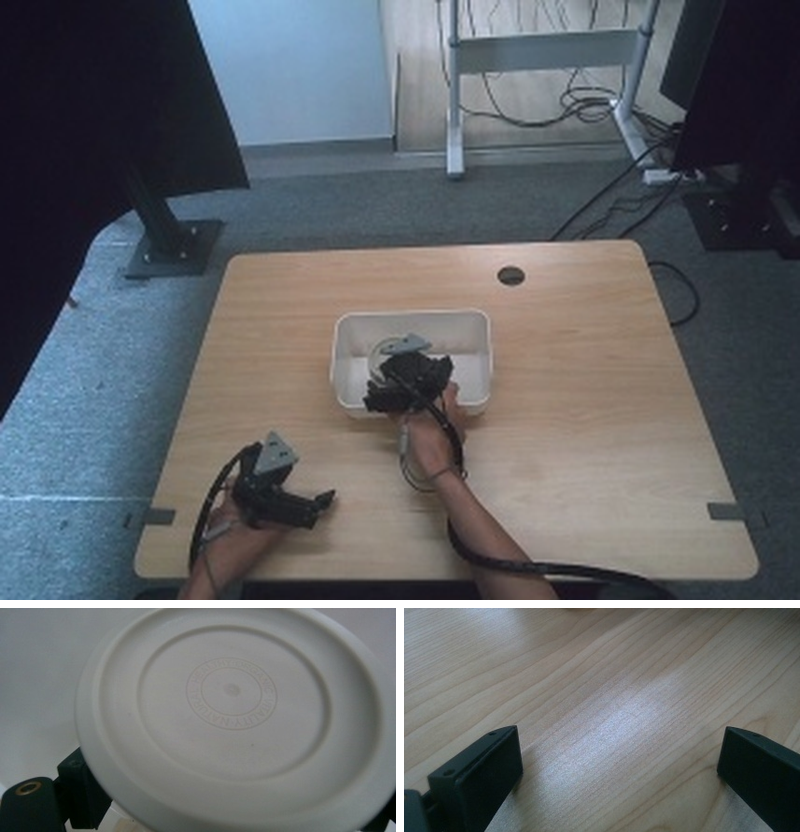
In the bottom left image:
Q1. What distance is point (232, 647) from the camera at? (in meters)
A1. ~0.092 meters

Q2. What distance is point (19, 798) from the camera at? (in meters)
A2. ~0.055 meters

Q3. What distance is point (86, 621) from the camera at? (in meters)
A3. ~0.109 meters

